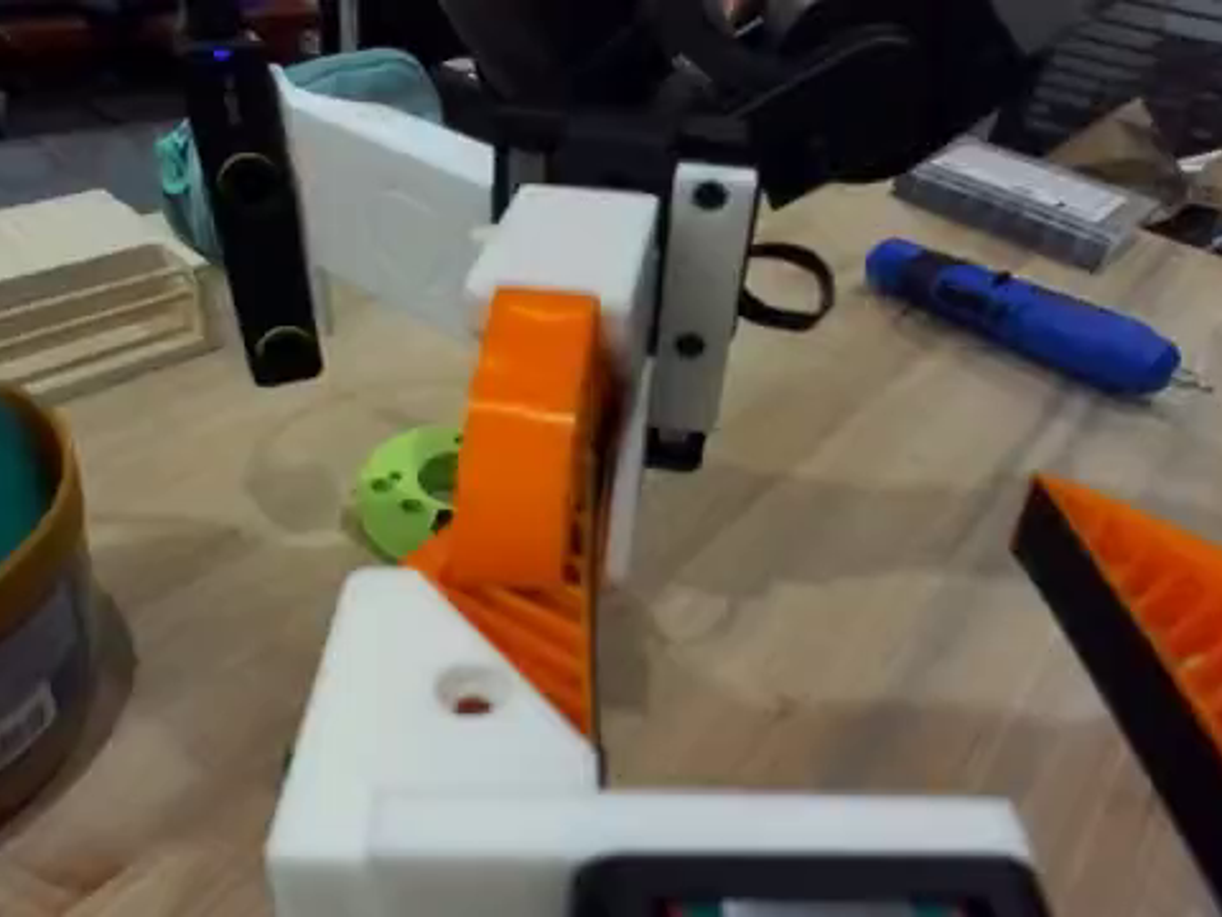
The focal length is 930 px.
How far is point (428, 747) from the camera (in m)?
0.102
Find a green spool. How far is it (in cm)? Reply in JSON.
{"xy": [406, 480], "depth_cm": 40.5}
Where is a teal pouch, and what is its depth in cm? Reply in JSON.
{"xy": [378, 75], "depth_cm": 63.9}
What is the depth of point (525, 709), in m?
0.108
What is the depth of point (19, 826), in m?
0.285
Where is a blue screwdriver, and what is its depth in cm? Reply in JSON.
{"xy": [1055, 329], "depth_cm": 58.3}
